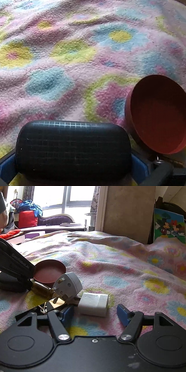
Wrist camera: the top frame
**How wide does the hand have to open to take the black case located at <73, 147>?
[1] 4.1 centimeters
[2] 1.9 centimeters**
1

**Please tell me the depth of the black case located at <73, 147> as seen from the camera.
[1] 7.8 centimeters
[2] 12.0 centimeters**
2

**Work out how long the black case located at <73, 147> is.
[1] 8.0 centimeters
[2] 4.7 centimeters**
1

